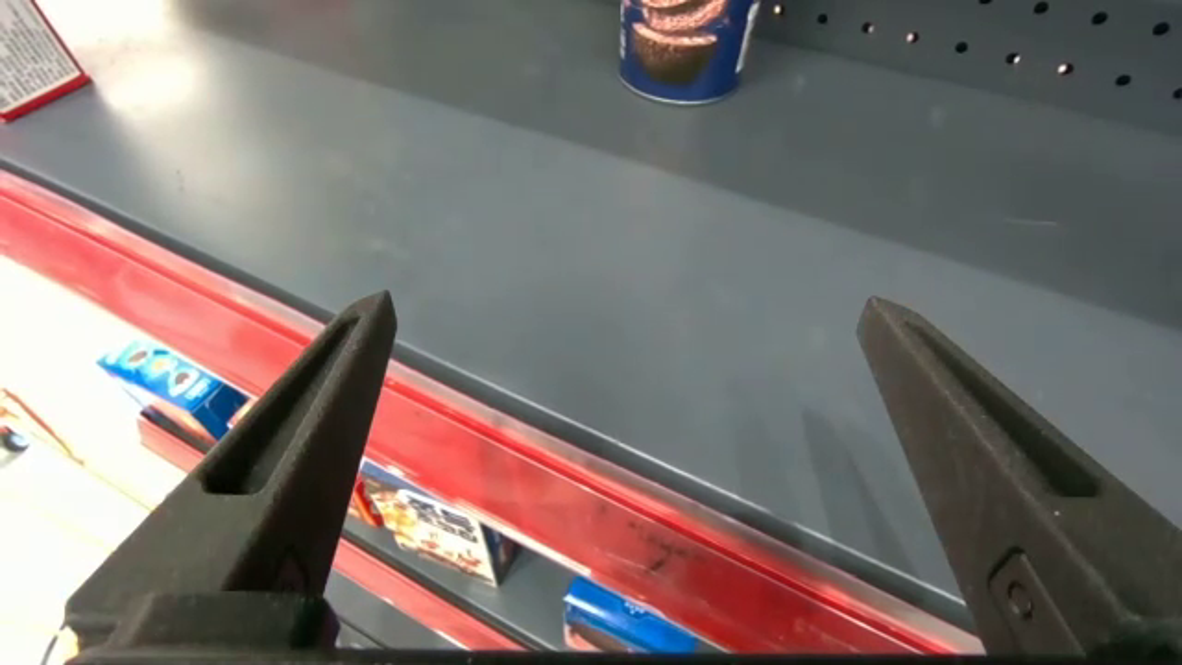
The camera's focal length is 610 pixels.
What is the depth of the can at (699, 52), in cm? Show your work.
Real span ≈ 6.4 cm
Edges: (621, 52), (745, 52)
Span in pixels = 745 − 621 = 124 px
Distance = focal length × real span ÷ span in pixels = 610 × 6.4 ÷ 124 = 31.5 cm
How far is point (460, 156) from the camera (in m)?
0.297
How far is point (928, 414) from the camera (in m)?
0.099
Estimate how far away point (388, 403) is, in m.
0.217
